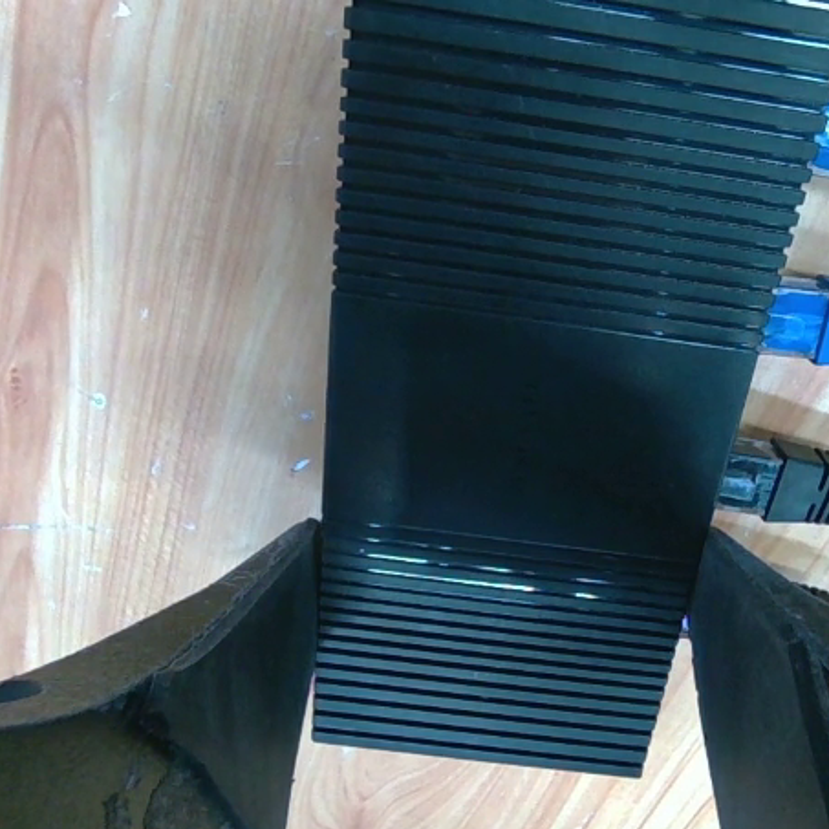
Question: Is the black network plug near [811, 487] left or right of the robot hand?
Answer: right

